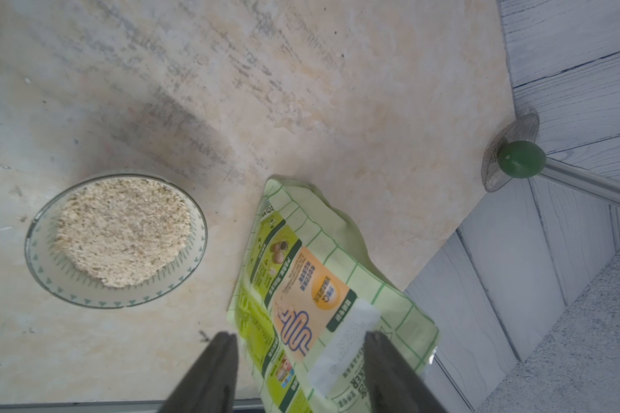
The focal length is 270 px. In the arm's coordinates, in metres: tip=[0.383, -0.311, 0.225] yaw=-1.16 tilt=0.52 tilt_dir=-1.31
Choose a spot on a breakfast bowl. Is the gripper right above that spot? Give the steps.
Breakfast bowl: pixel (41, 265)
Spot straight below the gripper: (180, 137)
Error right in the image ~ -0.113 m
Error up in the image ~ -0.048 m
Image right, in the arm's axes = (cos(yaw), sin(yaw)) = (cos(-1.16), sin(-1.16)) = (0.399, -0.917)
Image up, in the arm's axes = (-sin(yaw), cos(yaw)) = (0.917, 0.399)
Move = error right * image right + error up * image up = -0.113 * (0.399, -0.917) + (-0.048) * (0.917, 0.399) = (-0.089, 0.084) m
New position = tip + move = (0.383, -0.311) + (-0.089, 0.084) = (0.294, -0.227) m
Length of the move = sqrt((-0.089)**2 + 0.084**2) = 0.122 m
Lined up (within 0.02 m)? 0.122 >= 0.02, so no
